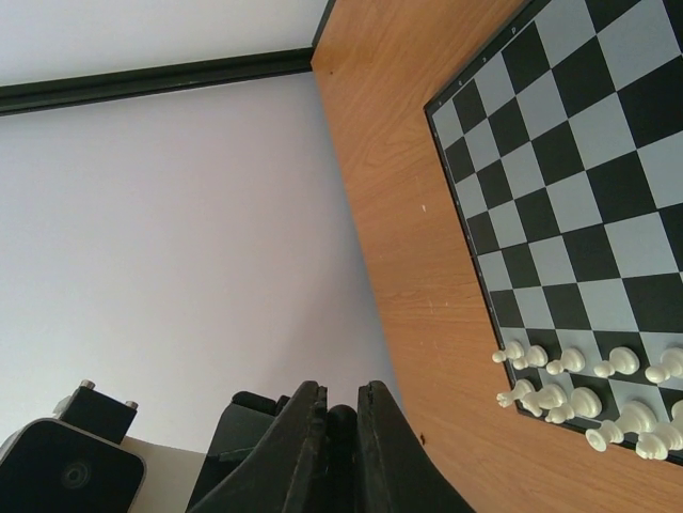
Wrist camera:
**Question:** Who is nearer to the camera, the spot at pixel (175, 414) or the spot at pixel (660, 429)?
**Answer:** the spot at pixel (660, 429)

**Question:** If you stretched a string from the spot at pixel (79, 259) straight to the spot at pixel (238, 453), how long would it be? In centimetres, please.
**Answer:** 59.0 cm

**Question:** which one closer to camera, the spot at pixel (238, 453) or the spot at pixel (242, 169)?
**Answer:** the spot at pixel (238, 453)

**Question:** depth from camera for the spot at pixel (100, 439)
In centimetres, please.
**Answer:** 14.0 cm

